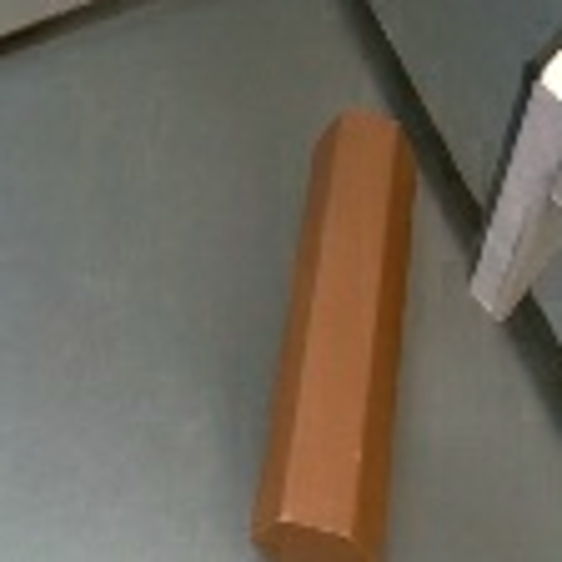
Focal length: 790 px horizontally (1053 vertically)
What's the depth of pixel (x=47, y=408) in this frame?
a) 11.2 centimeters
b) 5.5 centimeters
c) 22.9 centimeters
c)

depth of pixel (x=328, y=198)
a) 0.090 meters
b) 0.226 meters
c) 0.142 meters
b)

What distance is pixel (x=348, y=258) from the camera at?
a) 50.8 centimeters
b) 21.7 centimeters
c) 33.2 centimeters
b)

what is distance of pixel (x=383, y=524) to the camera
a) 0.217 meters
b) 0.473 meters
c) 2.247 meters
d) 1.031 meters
a)

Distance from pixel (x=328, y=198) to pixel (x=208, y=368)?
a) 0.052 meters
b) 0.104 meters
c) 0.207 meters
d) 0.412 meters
a)

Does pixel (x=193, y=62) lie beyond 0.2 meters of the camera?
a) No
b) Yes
b)

